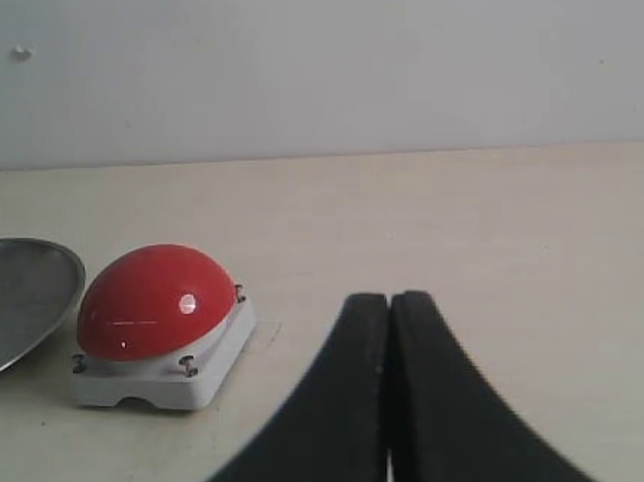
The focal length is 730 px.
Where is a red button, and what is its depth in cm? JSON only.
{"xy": [156, 299], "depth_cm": 41.3}
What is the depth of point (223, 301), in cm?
43.0
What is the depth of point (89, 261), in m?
0.581
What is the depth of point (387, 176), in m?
0.663
